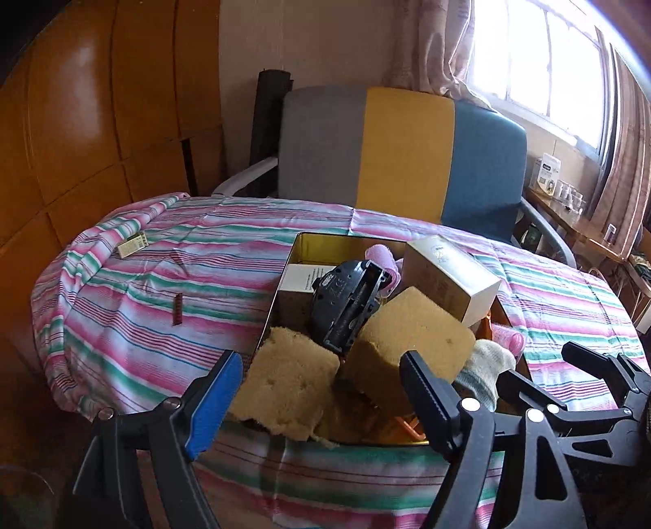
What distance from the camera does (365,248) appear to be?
347 mm

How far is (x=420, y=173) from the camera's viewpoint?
86.2 cm

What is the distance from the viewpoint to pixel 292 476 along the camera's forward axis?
162 mm

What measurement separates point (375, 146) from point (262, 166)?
0.456 metres

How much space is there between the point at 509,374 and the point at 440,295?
0.108 m

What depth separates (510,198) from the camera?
0.778 metres

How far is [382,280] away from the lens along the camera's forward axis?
0.238m

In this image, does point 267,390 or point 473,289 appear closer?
point 267,390

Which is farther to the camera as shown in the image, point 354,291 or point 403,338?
point 354,291

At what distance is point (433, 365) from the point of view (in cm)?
13.8

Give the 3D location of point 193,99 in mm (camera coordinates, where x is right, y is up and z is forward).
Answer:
(-639, 929, 882)

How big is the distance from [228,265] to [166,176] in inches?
35.48

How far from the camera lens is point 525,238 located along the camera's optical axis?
101.9 cm

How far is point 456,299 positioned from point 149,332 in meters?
0.353

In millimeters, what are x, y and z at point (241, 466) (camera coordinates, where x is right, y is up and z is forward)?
(-68, -157, 166)

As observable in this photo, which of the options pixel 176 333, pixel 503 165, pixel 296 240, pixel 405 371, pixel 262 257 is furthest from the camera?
pixel 503 165

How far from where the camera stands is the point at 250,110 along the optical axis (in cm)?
112.2

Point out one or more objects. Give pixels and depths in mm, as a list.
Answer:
- dark stick (177, 310): 300 mm
- gold tin (322, 244): 351 mm
- small pale packet (132, 244): 408 mm
- striped cloth (134, 326): 277 mm
